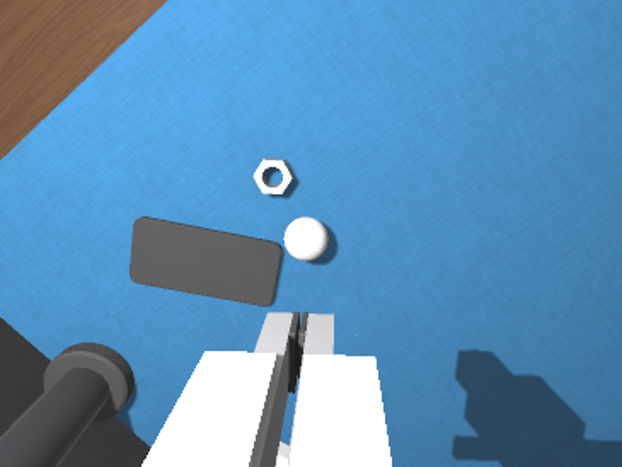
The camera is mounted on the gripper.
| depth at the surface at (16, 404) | 61.8 cm |
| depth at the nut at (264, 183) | 40.6 cm |
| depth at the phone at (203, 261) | 43.8 cm |
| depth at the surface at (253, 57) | 38.5 cm |
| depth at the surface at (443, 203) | 41.7 cm |
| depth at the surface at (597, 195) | 40.7 cm |
